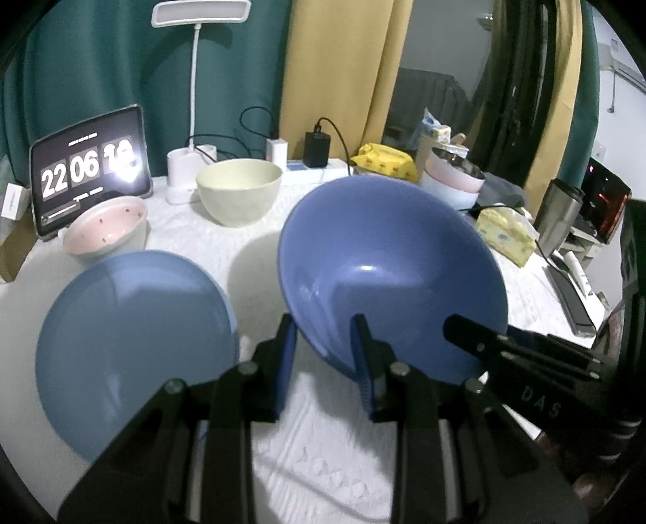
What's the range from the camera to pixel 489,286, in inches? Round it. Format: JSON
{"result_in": 6}
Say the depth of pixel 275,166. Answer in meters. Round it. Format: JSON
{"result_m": 0.34}
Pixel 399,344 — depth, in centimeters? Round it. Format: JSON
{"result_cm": 17}
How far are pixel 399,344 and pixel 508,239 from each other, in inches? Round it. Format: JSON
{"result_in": 12}
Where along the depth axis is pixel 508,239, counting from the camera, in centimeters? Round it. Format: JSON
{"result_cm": 33}
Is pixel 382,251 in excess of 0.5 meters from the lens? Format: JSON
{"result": false}
